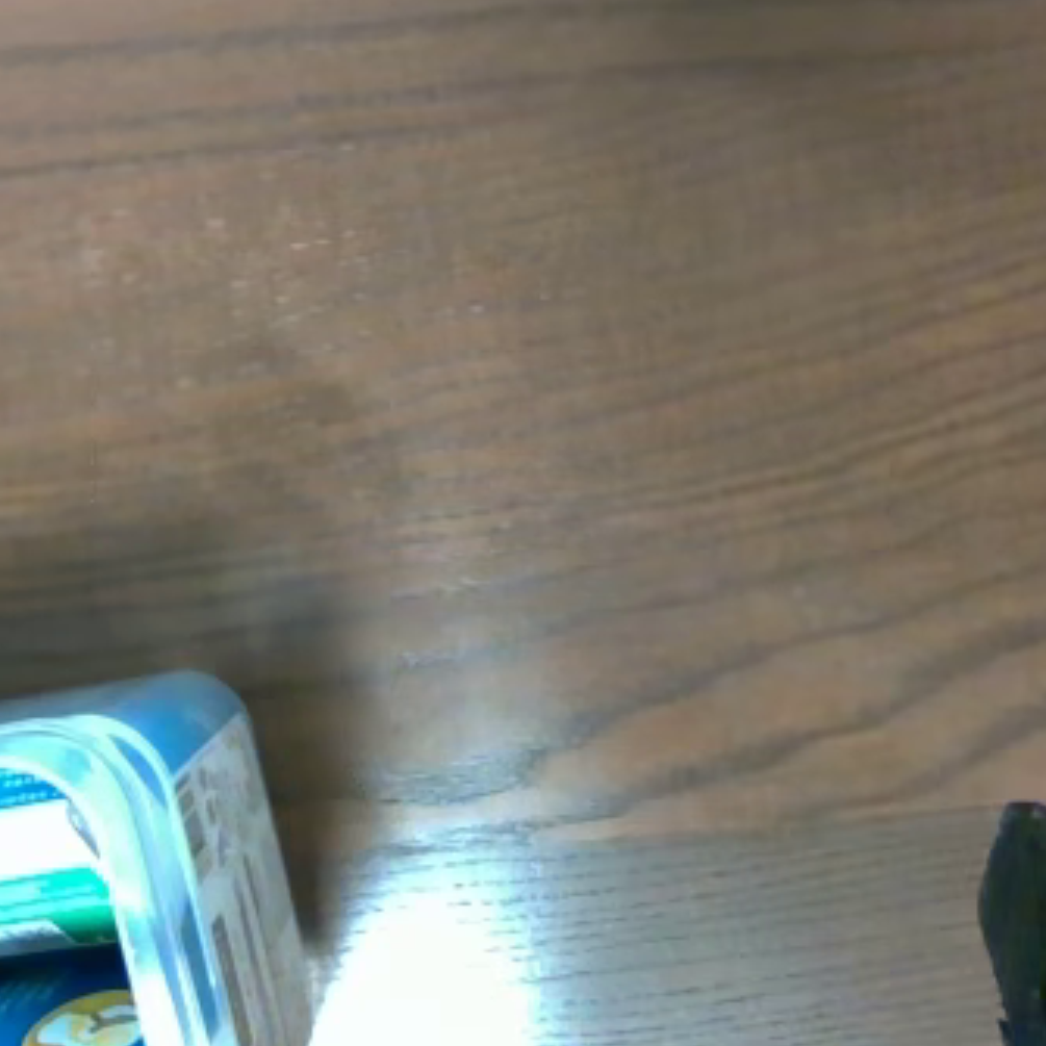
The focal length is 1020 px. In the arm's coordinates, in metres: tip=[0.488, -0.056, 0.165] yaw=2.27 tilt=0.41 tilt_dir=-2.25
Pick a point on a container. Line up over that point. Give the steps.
Container: at (104, 772)
Spot straight below the gripper: (539, 626)
Error right in the image ~ -0.077 m
Error up in the image ~ -0.017 m
Image right, in the arm's axes = (cos(yaw), sin(yaw)) = (cos(2.27), sin(2.27)) = (-0.644, 0.765)
Image up, in the arm's axes = (-sin(yaw), cos(yaw)) = (-0.765, -0.644)
Move = error right * image right + error up * image up = -0.077 * (-0.644, 0.765) + (-0.017) * (-0.765, -0.644) = (0.063, -0.048) m
New position = tip + move = (0.488, -0.056) + (0.063, -0.048) = (0.551, -0.104) m
Length of the move = sqrt(0.063**2 + (-0.048)**2) = 0.079 m
Lined up to begin with (within 0.02 m)? 0.079 >= 0.02, so no
